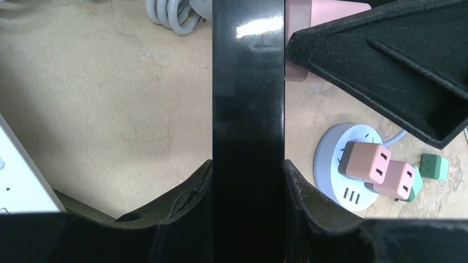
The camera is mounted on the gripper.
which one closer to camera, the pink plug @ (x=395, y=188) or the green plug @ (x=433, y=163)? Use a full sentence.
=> Weighing the pink plug @ (x=395, y=188) against the green plug @ (x=433, y=163) for camera distance, the nearer is the pink plug.
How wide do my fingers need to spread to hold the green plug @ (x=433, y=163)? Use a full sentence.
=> The breadth of the green plug @ (x=433, y=163) is about 4.8 cm.
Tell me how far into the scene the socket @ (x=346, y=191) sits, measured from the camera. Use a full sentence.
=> Measured from the camera, the socket @ (x=346, y=191) is 32.1 cm away.
